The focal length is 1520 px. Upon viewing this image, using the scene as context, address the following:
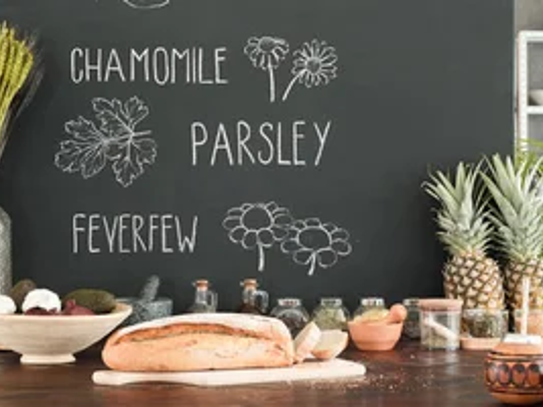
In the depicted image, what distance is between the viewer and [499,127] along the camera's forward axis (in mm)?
4101

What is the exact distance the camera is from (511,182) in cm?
397

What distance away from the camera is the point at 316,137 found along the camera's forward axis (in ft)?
13.4

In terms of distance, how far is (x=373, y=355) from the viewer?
3.65 meters

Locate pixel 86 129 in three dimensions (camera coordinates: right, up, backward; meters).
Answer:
(-0.49, 0.20, -4.07)

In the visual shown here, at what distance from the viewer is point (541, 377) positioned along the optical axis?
112 inches

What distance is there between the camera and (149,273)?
410cm

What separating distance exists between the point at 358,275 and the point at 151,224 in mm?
576

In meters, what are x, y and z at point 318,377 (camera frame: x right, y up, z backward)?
(0.10, -0.37, -3.25)

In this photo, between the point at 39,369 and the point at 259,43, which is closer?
the point at 39,369

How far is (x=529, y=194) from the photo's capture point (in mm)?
3998

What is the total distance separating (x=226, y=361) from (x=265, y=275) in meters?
0.85

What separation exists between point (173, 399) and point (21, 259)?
123 centimetres

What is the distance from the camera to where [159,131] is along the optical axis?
4082 mm

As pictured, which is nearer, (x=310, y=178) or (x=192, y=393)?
(x=192, y=393)

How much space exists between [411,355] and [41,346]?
88 cm

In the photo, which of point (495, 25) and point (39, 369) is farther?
point (495, 25)

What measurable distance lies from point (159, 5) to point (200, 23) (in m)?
0.12

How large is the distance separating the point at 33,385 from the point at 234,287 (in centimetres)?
103

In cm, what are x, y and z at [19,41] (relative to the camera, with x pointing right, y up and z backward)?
(-66, 42, -400)

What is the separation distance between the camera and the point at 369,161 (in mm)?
4101
